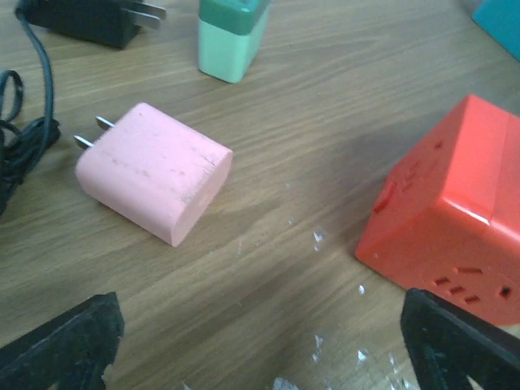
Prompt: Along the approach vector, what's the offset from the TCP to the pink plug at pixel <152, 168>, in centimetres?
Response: approx. 3.5 centimetres

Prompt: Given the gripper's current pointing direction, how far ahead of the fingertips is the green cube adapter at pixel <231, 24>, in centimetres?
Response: approx. 9.5 centimetres

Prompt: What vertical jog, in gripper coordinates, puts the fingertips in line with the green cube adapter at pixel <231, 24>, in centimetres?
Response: 8.1 centimetres up

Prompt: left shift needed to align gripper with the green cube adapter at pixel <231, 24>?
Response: yes

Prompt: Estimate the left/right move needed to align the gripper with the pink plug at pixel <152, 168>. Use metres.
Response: 0.039 metres left

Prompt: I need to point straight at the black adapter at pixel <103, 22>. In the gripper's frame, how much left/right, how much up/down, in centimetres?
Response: 7.8 centimetres left, then 8.3 centimetres up

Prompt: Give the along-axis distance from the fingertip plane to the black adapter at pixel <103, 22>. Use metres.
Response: approx. 0.108 metres

